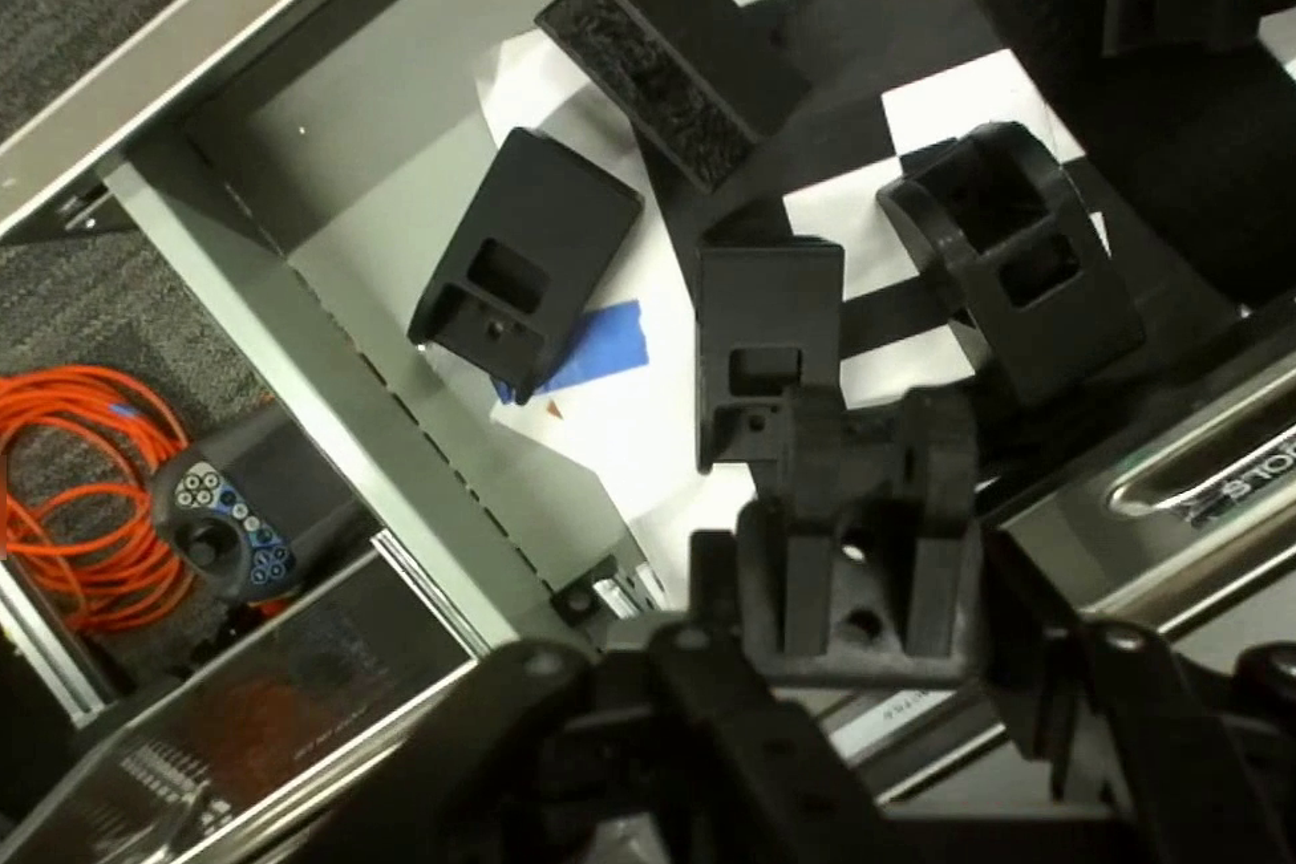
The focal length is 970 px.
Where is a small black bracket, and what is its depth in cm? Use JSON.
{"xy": [768, 289], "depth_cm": 30.4}
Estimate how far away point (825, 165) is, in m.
0.336
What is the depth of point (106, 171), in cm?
27.6
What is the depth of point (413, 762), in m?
0.100
